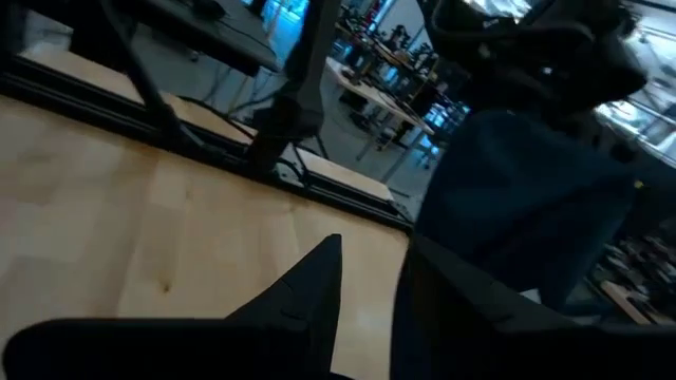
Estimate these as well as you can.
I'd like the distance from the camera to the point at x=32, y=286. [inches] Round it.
11 in
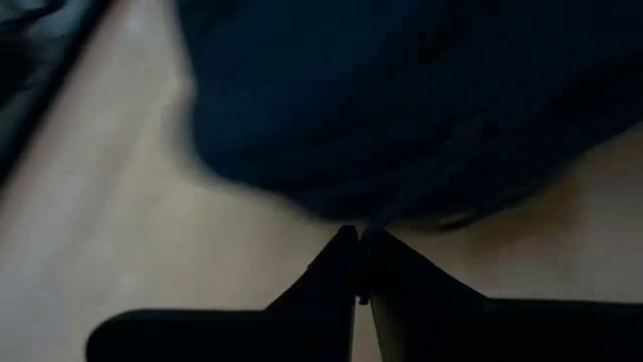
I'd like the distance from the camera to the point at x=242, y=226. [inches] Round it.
8 in
